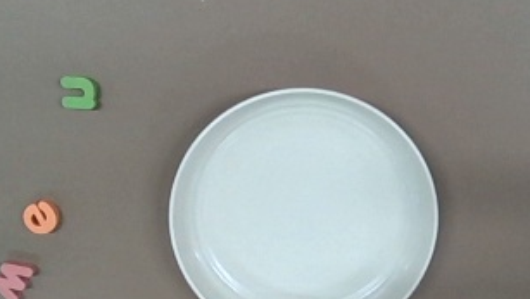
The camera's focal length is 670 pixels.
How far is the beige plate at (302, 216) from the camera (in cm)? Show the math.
Real span ≈ 19.8 cm
Opposite edges: (170, 217), (437, 217)
Span in the image = 437 - 170 = 267 px
Depth = focal length * real span / span in the image = 670 * 19.8 / 267 = 49.7 cm
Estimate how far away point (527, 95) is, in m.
0.491
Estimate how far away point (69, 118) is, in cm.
49.8
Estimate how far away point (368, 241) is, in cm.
51.7
